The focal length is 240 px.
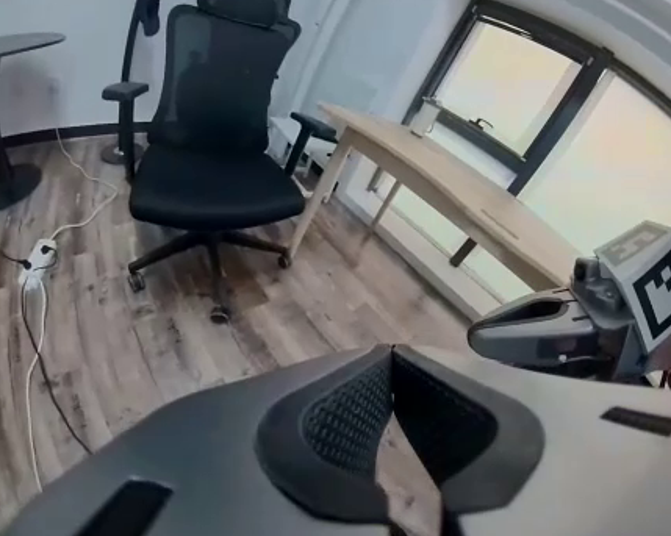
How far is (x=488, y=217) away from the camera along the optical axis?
1.540 ft

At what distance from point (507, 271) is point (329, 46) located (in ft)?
7.060

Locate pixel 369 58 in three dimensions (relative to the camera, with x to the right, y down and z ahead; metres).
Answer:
(0.165, -1.408, 1.205)

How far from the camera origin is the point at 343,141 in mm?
747

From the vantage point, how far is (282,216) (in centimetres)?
72.1

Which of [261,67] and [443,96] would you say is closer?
[261,67]

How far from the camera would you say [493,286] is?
56.62 inches

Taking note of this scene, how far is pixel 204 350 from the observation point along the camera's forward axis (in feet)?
2.576

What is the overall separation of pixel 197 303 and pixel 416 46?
5.738 ft

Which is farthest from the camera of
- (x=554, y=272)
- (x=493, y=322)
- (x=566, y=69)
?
(x=566, y=69)

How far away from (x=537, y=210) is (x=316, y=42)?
190.8cm

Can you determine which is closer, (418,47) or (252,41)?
(252,41)

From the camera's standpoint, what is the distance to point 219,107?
2.570 feet

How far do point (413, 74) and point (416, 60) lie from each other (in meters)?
0.097

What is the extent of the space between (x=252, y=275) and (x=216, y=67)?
0.874 metres

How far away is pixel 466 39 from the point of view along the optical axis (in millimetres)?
945

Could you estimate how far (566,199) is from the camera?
0.914m

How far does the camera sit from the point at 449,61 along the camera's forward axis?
1071mm

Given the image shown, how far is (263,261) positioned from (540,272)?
1.087 meters

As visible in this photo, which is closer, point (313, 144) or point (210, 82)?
point (210, 82)

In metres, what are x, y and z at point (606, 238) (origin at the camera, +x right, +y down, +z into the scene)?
(1.534, -0.105, 0.799)

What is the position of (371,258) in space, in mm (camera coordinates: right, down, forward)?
(216, -55, 1427)

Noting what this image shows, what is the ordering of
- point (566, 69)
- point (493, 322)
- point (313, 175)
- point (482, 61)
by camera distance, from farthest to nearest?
point (313, 175)
point (482, 61)
point (566, 69)
point (493, 322)
